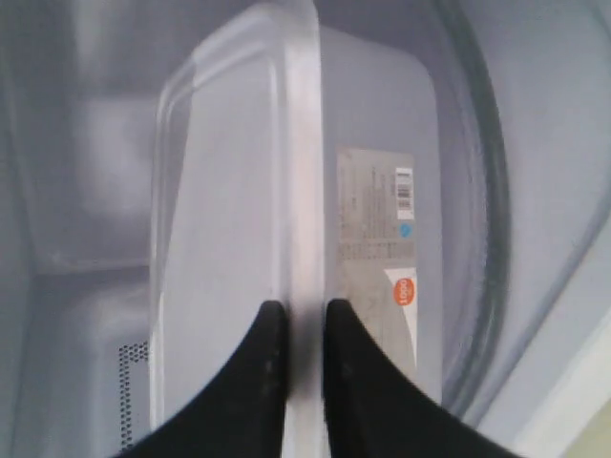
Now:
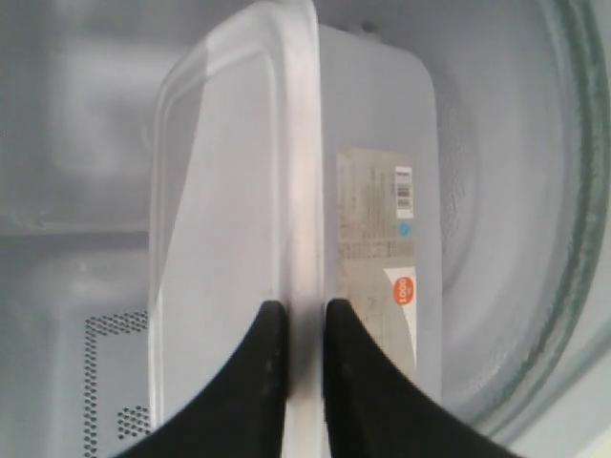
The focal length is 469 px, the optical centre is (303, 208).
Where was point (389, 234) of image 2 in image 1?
moved
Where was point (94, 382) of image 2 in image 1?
[128, 404]
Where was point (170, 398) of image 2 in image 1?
hidden
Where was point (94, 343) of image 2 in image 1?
[128, 369]
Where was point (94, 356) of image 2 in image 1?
[127, 381]
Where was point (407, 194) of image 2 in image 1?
moved
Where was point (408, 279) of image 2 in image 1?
moved
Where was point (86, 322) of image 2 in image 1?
[119, 351]
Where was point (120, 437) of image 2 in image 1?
hidden
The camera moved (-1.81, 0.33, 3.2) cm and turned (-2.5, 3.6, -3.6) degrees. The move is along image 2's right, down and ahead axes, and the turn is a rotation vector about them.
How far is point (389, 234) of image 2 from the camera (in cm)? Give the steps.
In image 1: it moved, so can't triangulate
Depth by eye ~ 14.0 cm
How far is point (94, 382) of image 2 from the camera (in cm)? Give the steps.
In image 1: (128, 404)
Lens distortion: small
Corrected for the turn = (128, 404) rotated by (2.5, -3.6, 3.6) degrees = (85, 373)
Disparity in x = 85 - 94 = -9 px, too small to triangulate
Depth by eye ~ 29.7 cm
